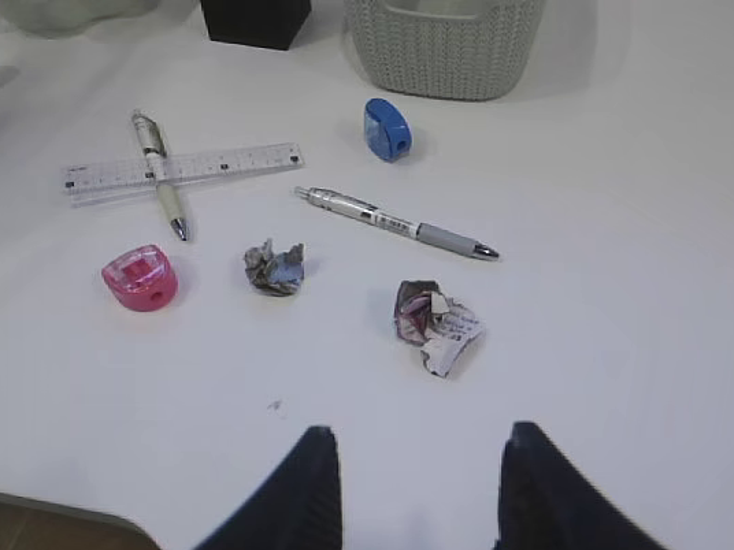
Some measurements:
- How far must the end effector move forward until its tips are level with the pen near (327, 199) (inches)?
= 13.7
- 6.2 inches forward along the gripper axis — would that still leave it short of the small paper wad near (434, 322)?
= Yes
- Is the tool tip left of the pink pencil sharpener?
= No
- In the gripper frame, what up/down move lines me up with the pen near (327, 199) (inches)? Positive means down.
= 2.1
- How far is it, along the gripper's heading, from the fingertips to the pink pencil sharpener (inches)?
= 10.9
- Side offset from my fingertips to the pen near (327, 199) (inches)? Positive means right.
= -2.1
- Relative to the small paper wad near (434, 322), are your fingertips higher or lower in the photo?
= Lower
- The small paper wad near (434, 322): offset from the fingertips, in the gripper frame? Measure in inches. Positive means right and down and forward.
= [0.6, 3.9, 9.8]
